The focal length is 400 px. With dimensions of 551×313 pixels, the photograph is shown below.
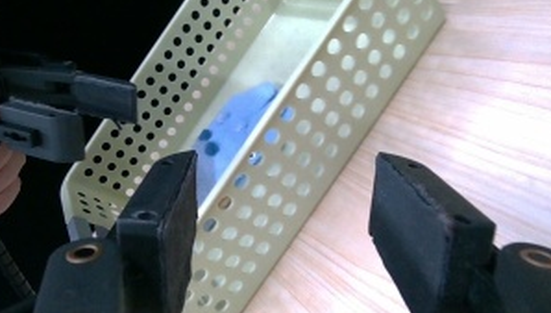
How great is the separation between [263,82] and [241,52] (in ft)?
0.189

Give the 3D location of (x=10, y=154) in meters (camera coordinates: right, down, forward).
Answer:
(-0.170, -0.001, 0.244)

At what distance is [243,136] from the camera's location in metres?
0.318

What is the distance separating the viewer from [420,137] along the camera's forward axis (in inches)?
9.71

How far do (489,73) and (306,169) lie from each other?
0.386 ft

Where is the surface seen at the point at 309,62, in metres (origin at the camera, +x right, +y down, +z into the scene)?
(0.018, -0.050, 0.212)

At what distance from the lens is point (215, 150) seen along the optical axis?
12.92 inches

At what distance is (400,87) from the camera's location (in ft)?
0.895

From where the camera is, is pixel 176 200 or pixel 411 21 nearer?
pixel 176 200

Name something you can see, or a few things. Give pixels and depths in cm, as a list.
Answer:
- blue toy (233,128): 33.1 cm

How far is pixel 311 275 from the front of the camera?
251 millimetres

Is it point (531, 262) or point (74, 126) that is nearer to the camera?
point (531, 262)

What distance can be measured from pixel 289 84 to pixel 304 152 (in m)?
0.048

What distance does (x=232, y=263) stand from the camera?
0.245 metres

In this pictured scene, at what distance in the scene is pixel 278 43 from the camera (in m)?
0.387

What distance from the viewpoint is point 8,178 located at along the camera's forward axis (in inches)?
9.87

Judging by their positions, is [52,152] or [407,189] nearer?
[407,189]

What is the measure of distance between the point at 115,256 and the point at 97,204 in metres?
0.326
